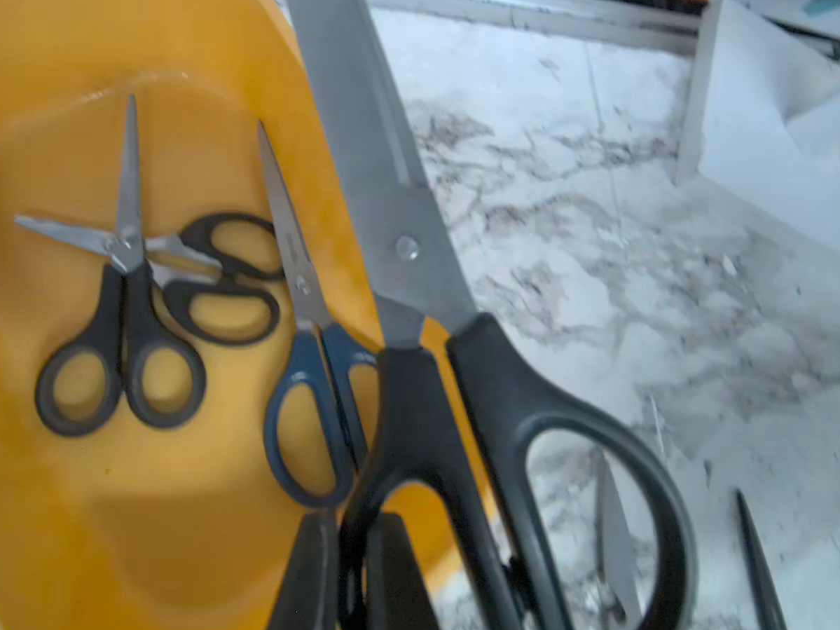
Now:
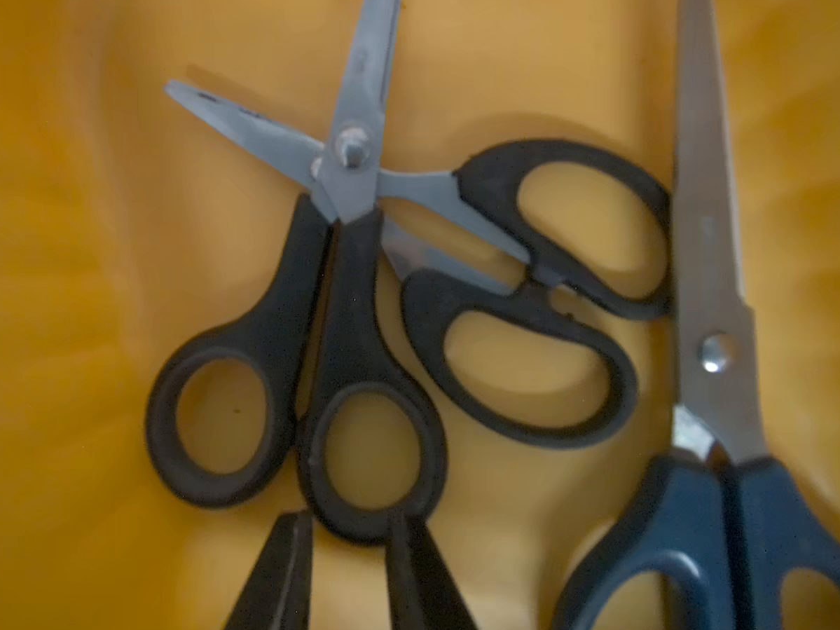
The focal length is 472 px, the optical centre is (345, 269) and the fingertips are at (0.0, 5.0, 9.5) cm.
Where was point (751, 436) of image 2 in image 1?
[326, 317]
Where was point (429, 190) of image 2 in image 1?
[167, 244]
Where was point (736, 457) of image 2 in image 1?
[323, 327]
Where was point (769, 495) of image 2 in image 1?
[336, 338]
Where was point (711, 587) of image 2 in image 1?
[320, 384]
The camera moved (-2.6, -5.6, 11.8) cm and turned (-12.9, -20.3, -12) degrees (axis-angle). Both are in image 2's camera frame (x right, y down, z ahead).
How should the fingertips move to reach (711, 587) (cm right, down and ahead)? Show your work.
Match in image 1: (320, 384)
Lens distortion: small
Corrected for the turn = (320, 384) rotated by (12.9, 20.3, 12) degrees = (476, 288)
Disparity in y = 288 − 587 = -299 px
Pixels from centre = 288 − 269 = 19 px
Depth = (focal length × move down − pixels from centre × move ahead) ÷ disparity = (472 × (-5.6) − 19 × 11.8) ÷ (-299) = (-2643.2 − 224.2) ÷ (-299) = -2867.4 ÷ (-299) = 9.6 cm
Right of the camera ≈ 7.4 cm
Down from the camera ≈ 6.0 cm
Offset = (right, down, depth) − fingertips = (7.4, 6.0, 9.6) − (0.0, 5.0, 9.5) = (7.4, 1.0, 0.1) cm
If I closed now, would that point be between the fingertips? no
